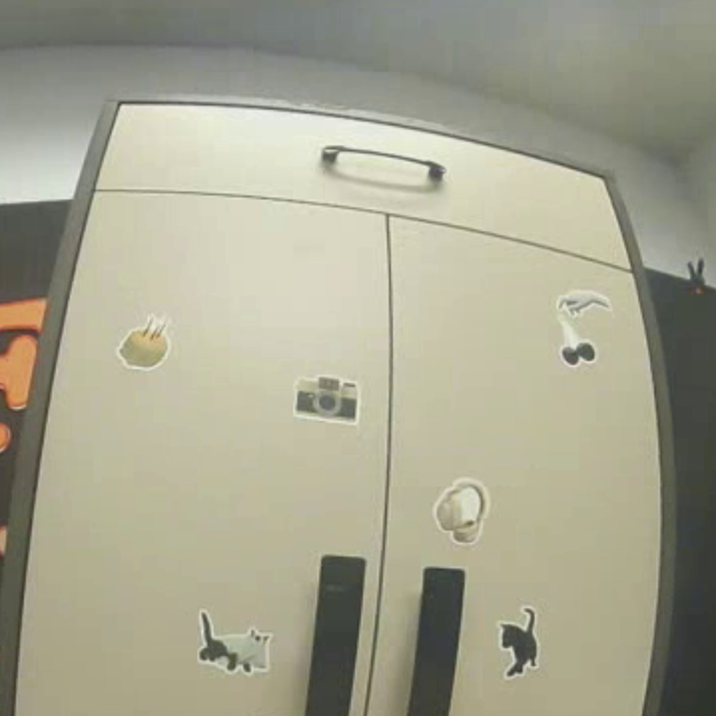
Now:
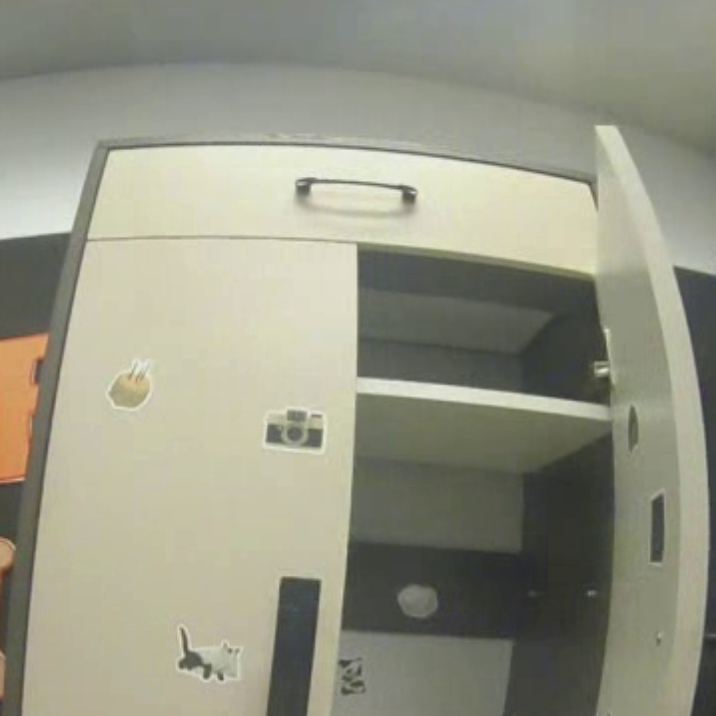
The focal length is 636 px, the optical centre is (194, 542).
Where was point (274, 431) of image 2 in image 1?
[305, 399]
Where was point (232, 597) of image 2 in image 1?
[263, 576]
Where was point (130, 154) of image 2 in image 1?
[144, 110]
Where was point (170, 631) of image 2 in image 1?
[191, 616]
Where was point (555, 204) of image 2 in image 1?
[572, 193]
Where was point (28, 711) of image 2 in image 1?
[24, 700]
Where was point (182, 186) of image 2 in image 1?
[203, 145]
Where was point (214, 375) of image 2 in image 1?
[240, 337]
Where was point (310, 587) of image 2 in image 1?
[354, 566]
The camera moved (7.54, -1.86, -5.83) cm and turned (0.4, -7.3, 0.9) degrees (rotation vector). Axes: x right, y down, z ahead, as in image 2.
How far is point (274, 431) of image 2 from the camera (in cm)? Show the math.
Same point in image 1: (305, 399)
Lens distortion: too large to triangulate
Depth ≈ 51.0 cm
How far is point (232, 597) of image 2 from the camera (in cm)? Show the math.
Same point in image 1: (263, 576)
Lens distortion: small
Corrected for the turn = (263, 576) rotated by (-0.4, 7.3, -0.9) degrees = (347, 580)
Shift in x = 347 - 232 = 115 px
Pixels from centre = 347 - 194 = 153 px
Depth = (focal length · move right - pixels from centre · move ahead) / shift = (636 · 7.54 - 153 · (-5.83)) / 115 = (4795.44 - (-891.99)) / 115 = 5687.43 / 115 = 49.5 cm
